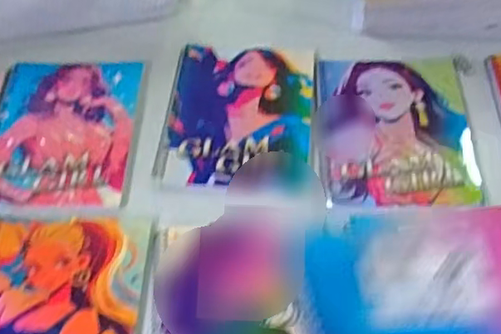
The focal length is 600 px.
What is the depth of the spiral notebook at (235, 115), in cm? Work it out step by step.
Edges: (167, 115), (311, 115)
Actual size ~ 14.9 cm
Size in pixels = 311 - 167 = 144 px
Distance from the camera = focal length * actual size / size in pixels = 600 * 14.9 / 144 = 62.1 cm
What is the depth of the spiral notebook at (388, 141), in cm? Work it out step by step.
Edges: (313, 134), (471, 134)
Actual size ~ 16.0 cm
Size in pixels = 471 - 313 = 158 px
Distance from the camera = focal length * actual size / size in pixels = 600 * 16.0 / 158 = 60.8 cm
